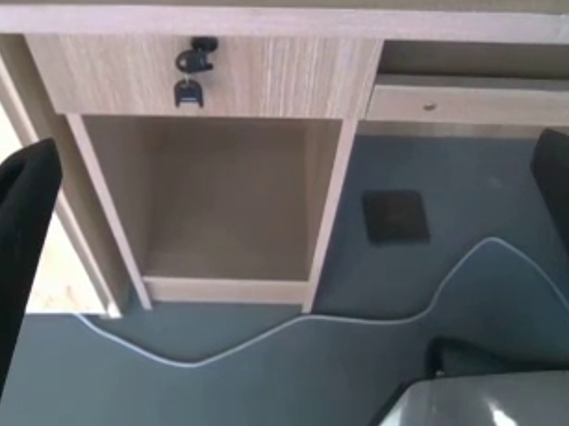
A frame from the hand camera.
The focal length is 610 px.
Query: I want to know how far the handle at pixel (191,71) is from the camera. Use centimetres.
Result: 47.2 centimetres
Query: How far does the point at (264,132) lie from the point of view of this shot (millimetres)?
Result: 1092 millimetres
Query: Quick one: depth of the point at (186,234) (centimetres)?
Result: 97.8 centimetres
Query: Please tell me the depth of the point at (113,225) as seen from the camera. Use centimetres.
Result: 76.8 centimetres
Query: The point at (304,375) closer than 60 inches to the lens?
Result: yes
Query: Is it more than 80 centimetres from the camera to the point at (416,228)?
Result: yes
